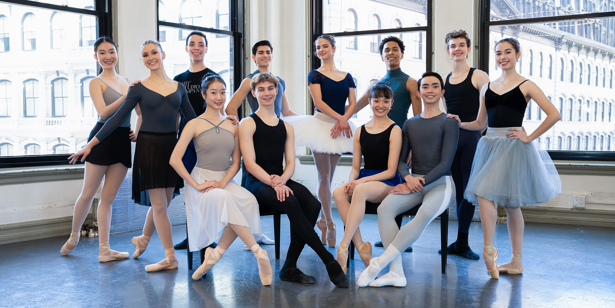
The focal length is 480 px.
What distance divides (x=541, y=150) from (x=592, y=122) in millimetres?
2034

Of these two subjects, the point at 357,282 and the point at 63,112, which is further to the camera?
the point at 63,112

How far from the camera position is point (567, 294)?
2.55 metres

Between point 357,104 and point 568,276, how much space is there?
1813 mm

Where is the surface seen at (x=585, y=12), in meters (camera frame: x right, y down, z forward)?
(2.65, -1.34, 4.55)

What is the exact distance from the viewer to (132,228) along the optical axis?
415 centimetres

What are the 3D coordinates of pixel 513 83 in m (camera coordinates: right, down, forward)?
(1.26, -0.43, 2.92)

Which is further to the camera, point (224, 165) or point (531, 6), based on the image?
point (531, 6)

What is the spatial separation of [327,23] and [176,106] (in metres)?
3.03

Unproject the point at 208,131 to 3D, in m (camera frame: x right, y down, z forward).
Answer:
(-0.60, -0.13, 2.87)

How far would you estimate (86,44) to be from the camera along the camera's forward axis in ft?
14.3

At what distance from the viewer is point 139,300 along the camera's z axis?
8.13 ft

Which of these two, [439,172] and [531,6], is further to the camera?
[531,6]

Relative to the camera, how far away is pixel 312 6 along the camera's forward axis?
18.3 feet

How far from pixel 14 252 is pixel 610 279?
4.01 m

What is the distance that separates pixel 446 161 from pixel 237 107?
1527mm

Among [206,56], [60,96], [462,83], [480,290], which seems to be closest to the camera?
[480,290]

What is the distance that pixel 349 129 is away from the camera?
11.5ft

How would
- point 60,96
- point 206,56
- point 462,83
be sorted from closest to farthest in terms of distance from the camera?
point 462,83, point 60,96, point 206,56

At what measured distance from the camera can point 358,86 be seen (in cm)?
554

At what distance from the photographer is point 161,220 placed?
3.01 meters

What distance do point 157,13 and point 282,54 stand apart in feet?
4.93

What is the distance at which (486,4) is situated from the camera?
479 cm
